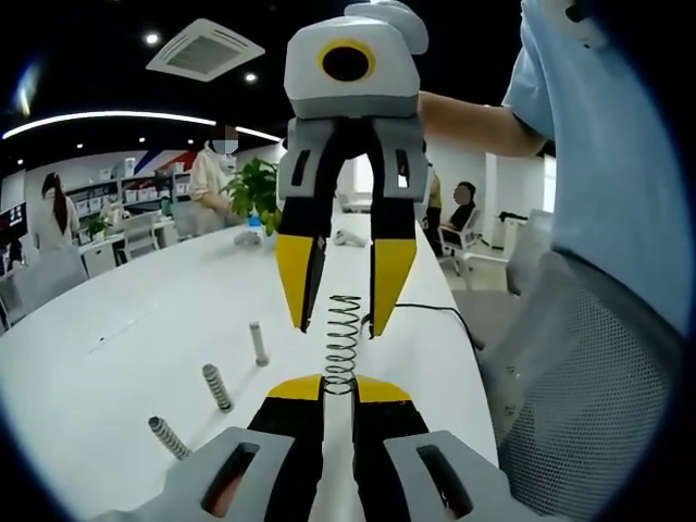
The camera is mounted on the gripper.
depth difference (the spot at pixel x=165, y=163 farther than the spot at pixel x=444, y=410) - 3832 millimetres
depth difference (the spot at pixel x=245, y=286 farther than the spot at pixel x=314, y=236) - 366 millimetres
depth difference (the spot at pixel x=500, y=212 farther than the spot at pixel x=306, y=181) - 3297 millimetres
